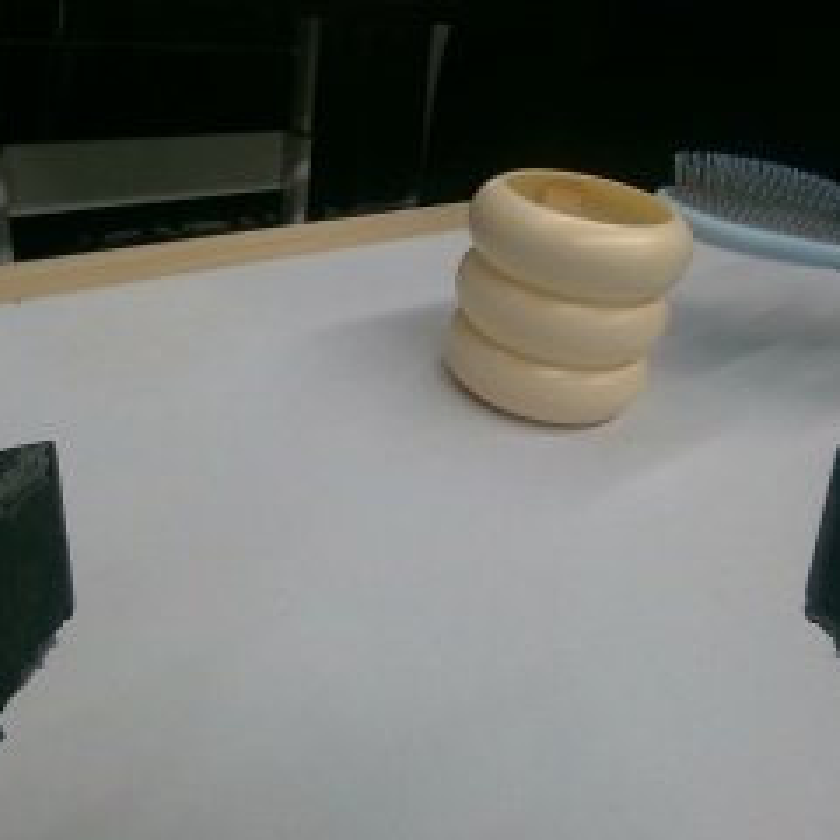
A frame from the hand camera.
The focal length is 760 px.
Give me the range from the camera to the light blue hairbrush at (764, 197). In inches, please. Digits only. 16.2
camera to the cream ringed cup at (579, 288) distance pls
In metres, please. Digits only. 0.320
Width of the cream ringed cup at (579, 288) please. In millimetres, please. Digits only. 97
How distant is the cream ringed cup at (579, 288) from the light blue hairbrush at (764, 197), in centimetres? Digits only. 16.9
